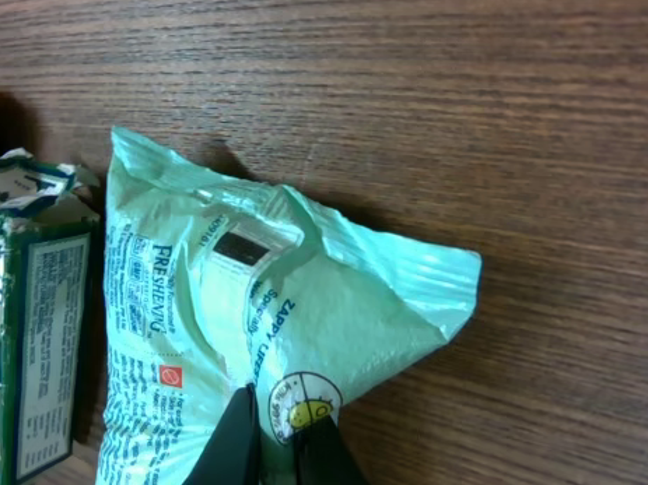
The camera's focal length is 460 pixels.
What depth would a depth sensor at the camera report for the spot at (463, 62)? [centimeters] Tell me briefly.
The camera depth at the spot at (463, 62) is 9.0 cm.
Is the spot at (529, 55) farther from the camera than the spot at (400, 425), or is it the other way around? Answer in a sentence.
Seen from the camera, of the spot at (529, 55) and the spot at (400, 425) the further one is the spot at (400, 425).
Guess how far the spot at (172, 42) is from the lens. [centimeters] Answer in a sentence.
Judging by eye, the spot at (172, 42) is 11.0 cm from the camera.
Looking at this photo, what's the depth of the spot at (358, 53)? [centimeters] Answer in a sentence.
The distance between the lens and the spot at (358, 53) is 9.6 cm.
